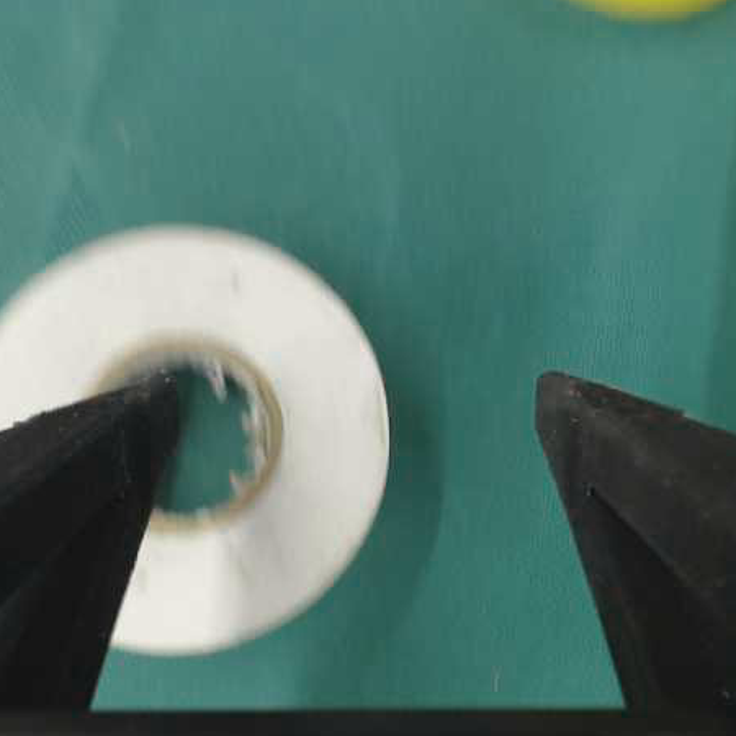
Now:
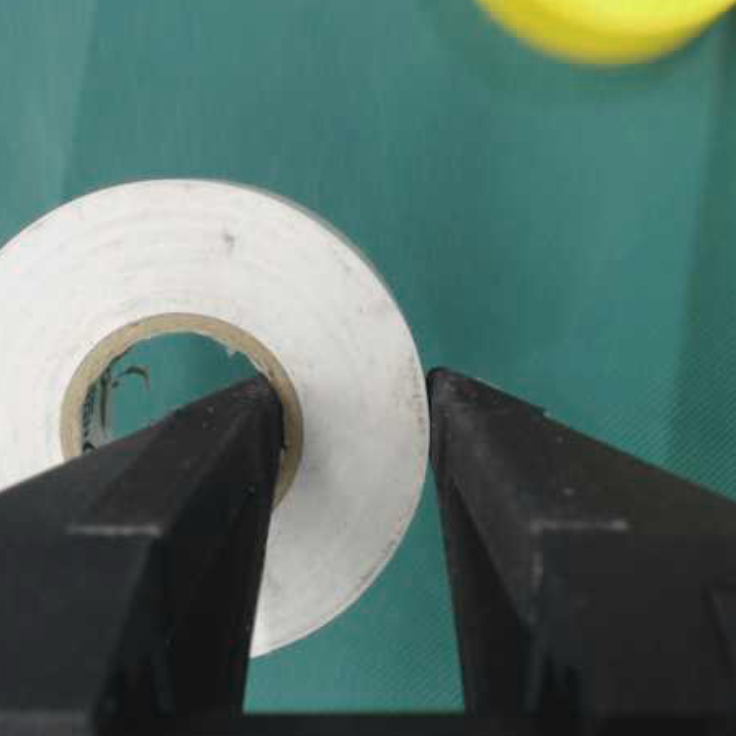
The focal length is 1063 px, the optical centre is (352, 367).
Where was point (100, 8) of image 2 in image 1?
out of view
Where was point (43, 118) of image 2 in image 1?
[77, 20]
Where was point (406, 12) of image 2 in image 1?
out of view
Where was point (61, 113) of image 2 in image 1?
[95, 17]
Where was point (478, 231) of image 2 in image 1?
[504, 164]
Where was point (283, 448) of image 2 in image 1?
moved
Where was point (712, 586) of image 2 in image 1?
on the gripper
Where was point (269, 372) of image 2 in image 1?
moved
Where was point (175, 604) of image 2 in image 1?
on the gripper
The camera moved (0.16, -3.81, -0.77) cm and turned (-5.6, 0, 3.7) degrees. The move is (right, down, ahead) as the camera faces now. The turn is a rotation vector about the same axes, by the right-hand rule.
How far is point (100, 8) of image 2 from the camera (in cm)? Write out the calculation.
Match in image 1: out of view, so can't triangulate
Depth by eye ≈ 22.3 cm
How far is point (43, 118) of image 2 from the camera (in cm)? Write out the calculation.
Match in image 1: (77, 20)
Lens distortion: small
Without the rotation = (77, 20) rotated by (5.6, 0, -3.7) degrees = (41, -80)
Parallax in y = -80 - 118 = -198 px
Pixels from centre = -80 - 367 = -447 px
Depth = (focal length * move down - pixels from centre * move ahead) / parallax = (1063 * (-3.81) - (-447) * (-0.77)) / (-198) = (-4050.03 - 344.19) / (-198) = -4394.22 / (-198) = 22.2 cm
